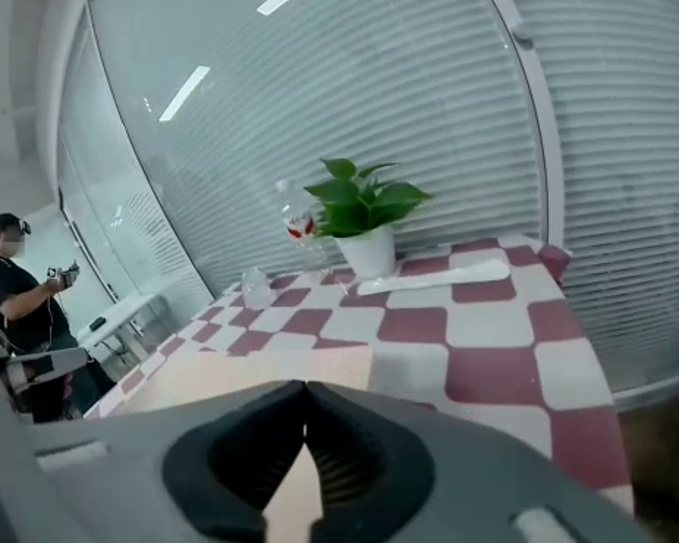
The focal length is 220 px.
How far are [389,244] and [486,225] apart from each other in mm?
199

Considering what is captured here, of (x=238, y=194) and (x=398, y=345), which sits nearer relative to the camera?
(x=398, y=345)

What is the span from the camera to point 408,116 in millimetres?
336

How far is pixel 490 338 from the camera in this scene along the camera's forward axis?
0.700 ft

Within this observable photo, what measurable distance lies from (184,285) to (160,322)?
95.2 centimetres

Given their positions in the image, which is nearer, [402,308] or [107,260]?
[402,308]

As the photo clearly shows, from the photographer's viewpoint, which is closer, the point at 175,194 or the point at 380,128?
the point at 380,128

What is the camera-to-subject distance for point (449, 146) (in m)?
0.340

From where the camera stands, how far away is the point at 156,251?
870 millimetres

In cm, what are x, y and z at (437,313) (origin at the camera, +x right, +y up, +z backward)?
(12.7, -5.3, -27.7)

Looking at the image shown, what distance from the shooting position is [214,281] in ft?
2.613

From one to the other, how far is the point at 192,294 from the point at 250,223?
2.095ft

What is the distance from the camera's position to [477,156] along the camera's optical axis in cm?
33.3

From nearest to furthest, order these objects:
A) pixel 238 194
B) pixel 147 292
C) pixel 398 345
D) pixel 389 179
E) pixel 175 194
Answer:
pixel 398 345, pixel 389 179, pixel 238 194, pixel 175 194, pixel 147 292

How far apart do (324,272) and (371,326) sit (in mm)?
237

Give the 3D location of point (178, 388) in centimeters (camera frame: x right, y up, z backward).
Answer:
(-19.0, -14.3, -20.5)

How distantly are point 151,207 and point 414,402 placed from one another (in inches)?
41.86

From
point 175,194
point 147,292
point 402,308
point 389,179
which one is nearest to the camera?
point 402,308

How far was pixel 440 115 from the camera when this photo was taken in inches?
12.49

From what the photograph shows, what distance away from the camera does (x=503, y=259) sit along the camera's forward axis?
316mm

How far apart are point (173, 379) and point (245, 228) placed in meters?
0.463

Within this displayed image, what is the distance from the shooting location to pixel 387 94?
12.76 inches

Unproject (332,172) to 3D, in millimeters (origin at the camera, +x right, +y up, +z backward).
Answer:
(-10, 178, -379)
